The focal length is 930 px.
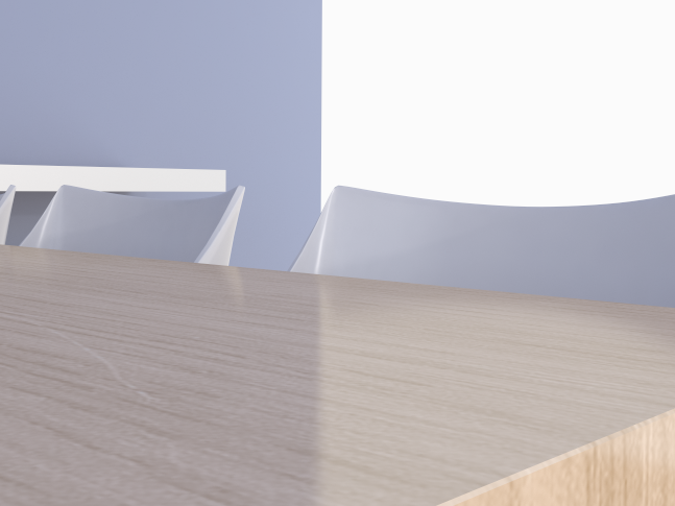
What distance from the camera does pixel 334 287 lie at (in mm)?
661

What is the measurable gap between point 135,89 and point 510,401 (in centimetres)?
276

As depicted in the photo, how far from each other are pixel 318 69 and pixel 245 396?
3.31 m

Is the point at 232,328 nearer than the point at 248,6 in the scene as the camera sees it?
Yes

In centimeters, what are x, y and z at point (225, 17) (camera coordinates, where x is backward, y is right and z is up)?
(-318, -39, 82)

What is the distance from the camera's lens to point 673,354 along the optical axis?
0.40m

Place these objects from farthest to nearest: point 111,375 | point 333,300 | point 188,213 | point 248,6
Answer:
1. point 248,6
2. point 188,213
3. point 333,300
4. point 111,375

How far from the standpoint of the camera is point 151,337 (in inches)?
17.1

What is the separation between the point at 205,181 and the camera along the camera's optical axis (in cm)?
256

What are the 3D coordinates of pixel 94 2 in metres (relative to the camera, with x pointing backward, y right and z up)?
(-2.79, -0.75, 0.77)

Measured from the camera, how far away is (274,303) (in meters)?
0.57

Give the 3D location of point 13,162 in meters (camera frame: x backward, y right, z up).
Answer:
(-2.62, -0.93, 0.26)

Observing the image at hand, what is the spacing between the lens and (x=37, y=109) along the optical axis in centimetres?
267

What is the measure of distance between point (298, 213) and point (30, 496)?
130 inches

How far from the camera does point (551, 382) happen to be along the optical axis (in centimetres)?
34

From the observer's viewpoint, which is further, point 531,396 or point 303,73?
point 303,73

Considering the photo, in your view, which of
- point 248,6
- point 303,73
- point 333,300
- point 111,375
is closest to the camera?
point 111,375

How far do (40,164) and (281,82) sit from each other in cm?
104

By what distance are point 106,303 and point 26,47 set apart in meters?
2.29

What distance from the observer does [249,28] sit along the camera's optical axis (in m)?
3.26

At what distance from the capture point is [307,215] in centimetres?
353

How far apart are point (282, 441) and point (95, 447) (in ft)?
0.17

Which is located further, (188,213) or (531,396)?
(188,213)
